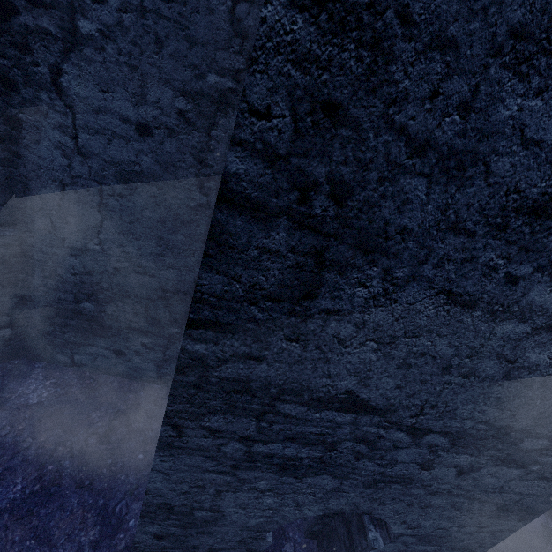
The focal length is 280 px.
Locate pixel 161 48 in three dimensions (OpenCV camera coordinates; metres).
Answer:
(-1.14, -2.26, 2.81)

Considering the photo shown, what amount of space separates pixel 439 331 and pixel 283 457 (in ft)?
4.25

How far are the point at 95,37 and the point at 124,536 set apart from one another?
208 inches

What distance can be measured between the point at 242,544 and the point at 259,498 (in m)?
0.79

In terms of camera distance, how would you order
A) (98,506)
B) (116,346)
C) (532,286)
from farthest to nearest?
1. (116,346)
2. (98,506)
3. (532,286)

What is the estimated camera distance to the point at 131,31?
274 cm

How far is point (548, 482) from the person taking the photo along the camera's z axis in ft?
7.47

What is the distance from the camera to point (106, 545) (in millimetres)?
3067

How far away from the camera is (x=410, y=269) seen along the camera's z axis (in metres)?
1.25

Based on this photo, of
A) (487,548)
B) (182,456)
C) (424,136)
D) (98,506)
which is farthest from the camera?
(98,506)

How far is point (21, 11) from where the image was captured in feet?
8.57

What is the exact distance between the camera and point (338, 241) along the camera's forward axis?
3.84ft

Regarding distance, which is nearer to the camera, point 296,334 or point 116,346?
point 296,334

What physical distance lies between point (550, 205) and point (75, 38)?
3.98 m

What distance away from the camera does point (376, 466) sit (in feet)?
6.57

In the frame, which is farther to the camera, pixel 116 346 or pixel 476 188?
pixel 116 346

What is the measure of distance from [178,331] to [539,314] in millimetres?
4192

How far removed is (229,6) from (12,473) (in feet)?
18.4

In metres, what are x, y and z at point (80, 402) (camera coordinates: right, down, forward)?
(-2.95, 1.91, 4.24)

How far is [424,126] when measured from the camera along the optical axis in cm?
99

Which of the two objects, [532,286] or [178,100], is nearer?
[532,286]

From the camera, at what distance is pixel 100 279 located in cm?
394

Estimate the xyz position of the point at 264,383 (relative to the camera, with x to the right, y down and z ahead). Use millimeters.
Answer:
(-60, 586, 1538)
